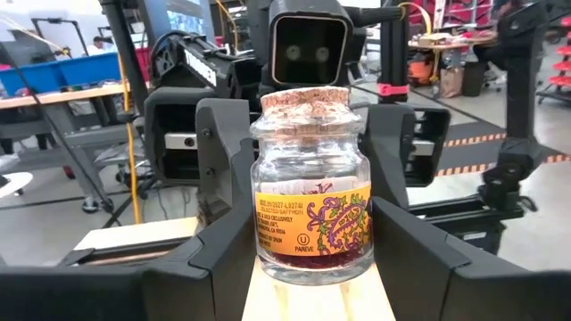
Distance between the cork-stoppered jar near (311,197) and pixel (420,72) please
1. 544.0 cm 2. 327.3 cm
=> 1
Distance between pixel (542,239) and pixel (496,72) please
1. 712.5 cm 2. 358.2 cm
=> 2
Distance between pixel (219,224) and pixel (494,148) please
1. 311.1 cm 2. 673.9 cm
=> 1
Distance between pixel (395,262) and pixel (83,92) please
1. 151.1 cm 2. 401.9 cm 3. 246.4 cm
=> 3
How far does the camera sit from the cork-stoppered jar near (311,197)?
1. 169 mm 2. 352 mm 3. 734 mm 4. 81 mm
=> 4
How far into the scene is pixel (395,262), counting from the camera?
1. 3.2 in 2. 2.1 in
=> 1
